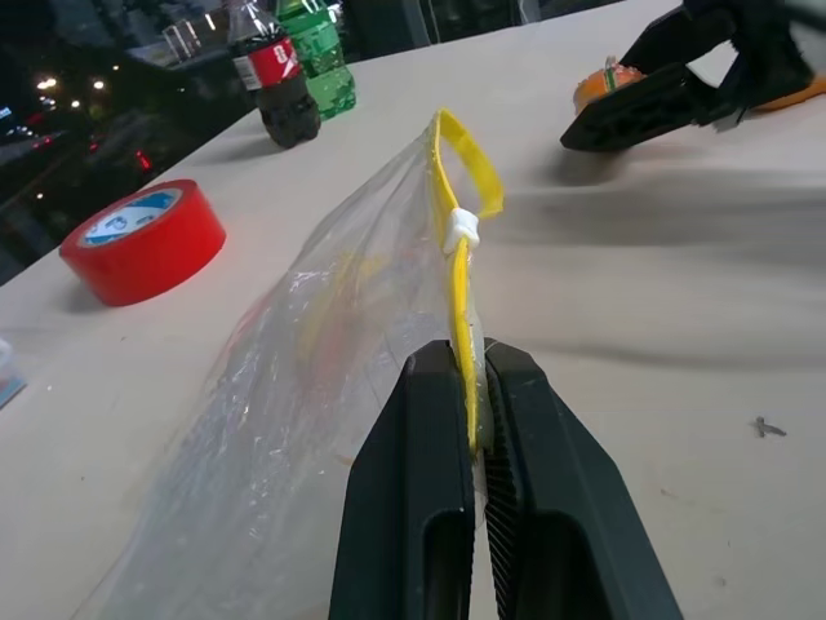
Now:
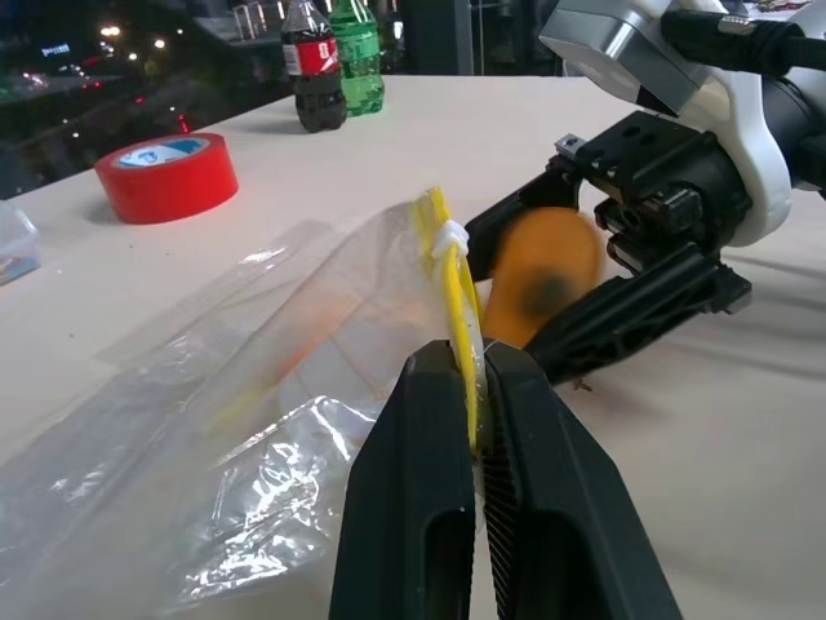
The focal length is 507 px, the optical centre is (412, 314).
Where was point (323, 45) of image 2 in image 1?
[278, 48]
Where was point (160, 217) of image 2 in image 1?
[147, 291]
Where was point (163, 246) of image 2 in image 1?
[159, 327]
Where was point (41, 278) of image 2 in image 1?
[30, 400]
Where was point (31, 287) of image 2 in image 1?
[20, 416]
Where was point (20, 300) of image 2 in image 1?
[10, 437]
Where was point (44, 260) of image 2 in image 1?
[29, 375]
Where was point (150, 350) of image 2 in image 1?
[180, 484]
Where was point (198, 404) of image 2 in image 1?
[263, 565]
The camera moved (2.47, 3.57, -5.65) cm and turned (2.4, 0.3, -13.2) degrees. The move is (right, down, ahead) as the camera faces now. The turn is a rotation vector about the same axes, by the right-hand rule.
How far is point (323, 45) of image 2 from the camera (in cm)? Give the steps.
Match in image 1: (278, 48)
Lens distortion: small
With the camera's turn undone = (278, 48) rotated by (-2.4, -0.3, 13.2) degrees = (339, 51)
Shift in x = 339 − 323 = 16 px
Pixels from centre = 339 − 412 = -73 px
Depth = (focal length × move right − pixels from centre × move ahead) ÷ shift = (507 × 2.47 − (-73) × (-5.65)) ÷ 16 = (1252.29 − 412.45) ÷ 16 = 839.84 ÷ 16 = 52.5 cm
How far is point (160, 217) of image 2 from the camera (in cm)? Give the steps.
Match in image 1: (147, 291)
Lens distortion: small
With the camera's turn undone = (147, 291) rotated by (-2.4, -0.3, 13.2) degrees = (154, 252)
Shift in y = 252 − 217 = 35 px
Pixels from centre = 252 − 314 = -62 px
Depth = (focal length × move down − pixels from centre × move ahead) ÷ shift = (507 × 3.57 − (-62) × (-5.65)) ÷ 35 = (1809.99 − 350.3) ÷ 35 = 1459.69 ÷ 35 = 41.7 cm
